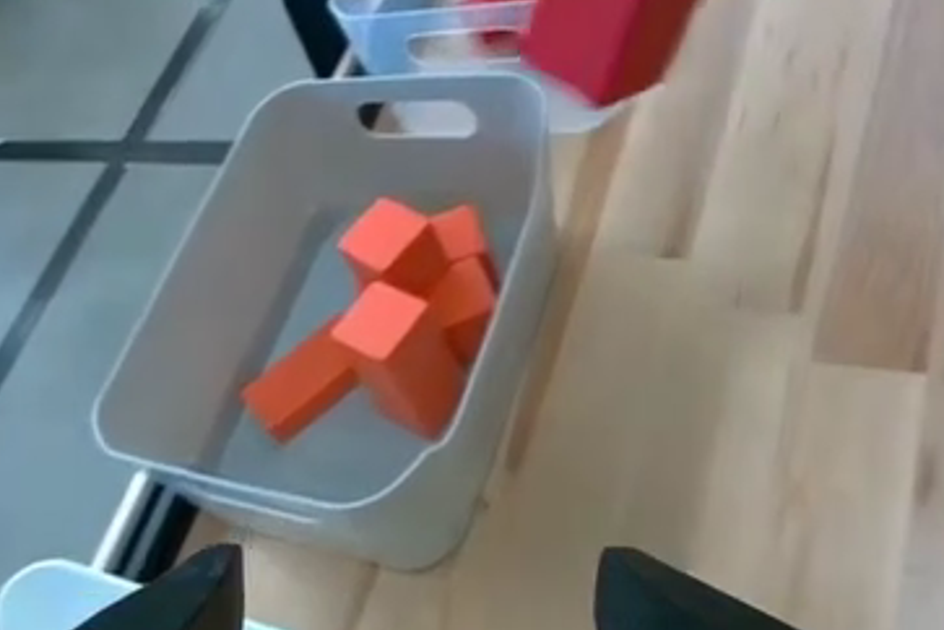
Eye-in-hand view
the white tray at pixel (x=201, y=290) side-to-side offset from the jaws - 0.080 metres to the left.
the white tray at pixel (x=201, y=290) ahead of fingertips along the approach axis - 0.269 metres.
